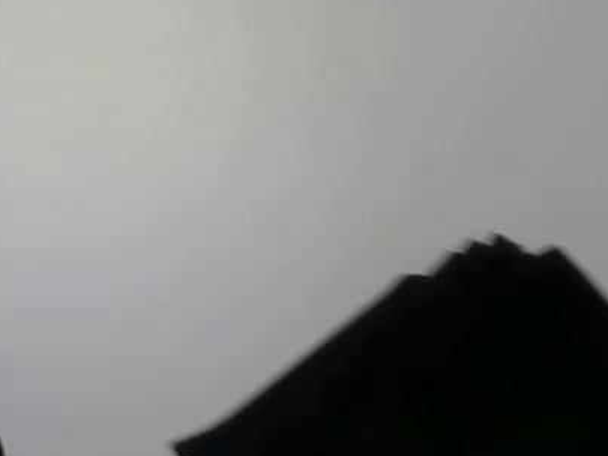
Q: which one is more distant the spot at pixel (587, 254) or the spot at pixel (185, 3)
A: Farther: the spot at pixel (185, 3)
